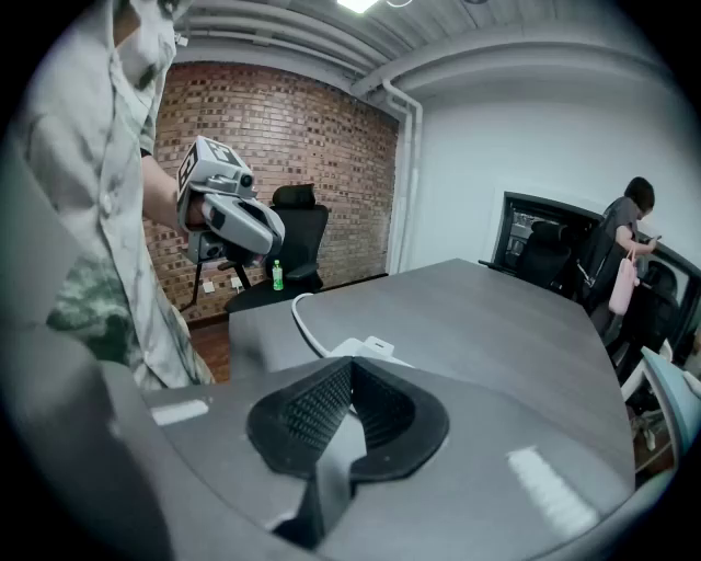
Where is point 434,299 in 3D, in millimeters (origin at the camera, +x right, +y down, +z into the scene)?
(212, 61, 401)

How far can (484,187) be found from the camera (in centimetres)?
108.5

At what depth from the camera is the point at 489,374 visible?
183 mm

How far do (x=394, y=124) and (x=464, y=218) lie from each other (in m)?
1.397

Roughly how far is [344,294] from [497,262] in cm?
140.1

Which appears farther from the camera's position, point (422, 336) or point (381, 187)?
point (381, 187)

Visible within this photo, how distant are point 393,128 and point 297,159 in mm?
1280

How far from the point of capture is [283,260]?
1007 millimetres

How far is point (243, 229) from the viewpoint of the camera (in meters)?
0.131

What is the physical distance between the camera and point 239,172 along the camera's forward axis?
0.542 feet

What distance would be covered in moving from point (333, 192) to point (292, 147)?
51.9cm

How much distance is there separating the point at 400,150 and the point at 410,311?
2042 mm

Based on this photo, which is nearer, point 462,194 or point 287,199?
point 287,199

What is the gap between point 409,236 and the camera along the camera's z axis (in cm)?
169.1

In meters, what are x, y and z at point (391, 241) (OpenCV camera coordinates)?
(0.485, -0.431, 1.993)

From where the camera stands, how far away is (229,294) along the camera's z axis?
1.183 metres

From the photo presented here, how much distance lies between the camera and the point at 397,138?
1.597m

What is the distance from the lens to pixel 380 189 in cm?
170.3

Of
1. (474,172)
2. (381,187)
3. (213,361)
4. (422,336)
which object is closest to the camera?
(422,336)

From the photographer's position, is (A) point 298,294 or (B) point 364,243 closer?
(A) point 298,294

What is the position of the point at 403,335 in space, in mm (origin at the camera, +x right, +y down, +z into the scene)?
(92, 107, 280)

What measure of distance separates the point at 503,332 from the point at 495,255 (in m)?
1.233

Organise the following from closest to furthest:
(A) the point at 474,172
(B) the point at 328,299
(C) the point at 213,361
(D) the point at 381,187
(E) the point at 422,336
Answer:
(E) the point at 422,336 → (B) the point at 328,299 → (C) the point at 213,361 → (A) the point at 474,172 → (D) the point at 381,187
